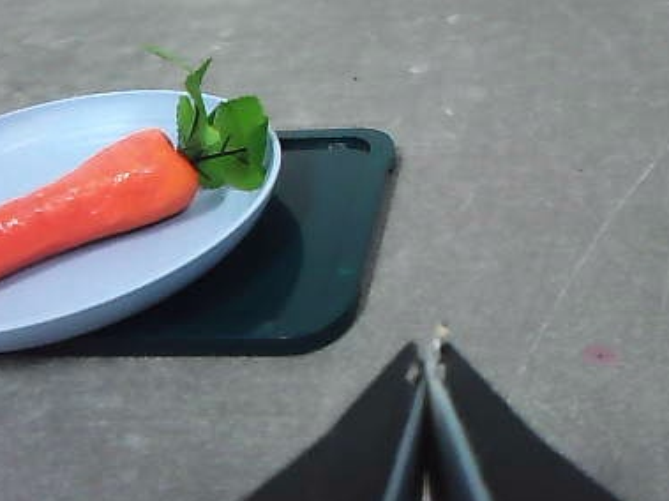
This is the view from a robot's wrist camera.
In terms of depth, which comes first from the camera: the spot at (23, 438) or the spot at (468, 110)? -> The spot at (23, 438)
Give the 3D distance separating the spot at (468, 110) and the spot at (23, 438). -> 278 mm
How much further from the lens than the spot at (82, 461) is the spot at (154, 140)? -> 84 mm
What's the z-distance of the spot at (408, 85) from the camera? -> 484 mm
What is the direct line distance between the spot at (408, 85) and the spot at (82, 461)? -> 293 mm
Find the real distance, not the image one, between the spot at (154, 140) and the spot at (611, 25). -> 320 mm
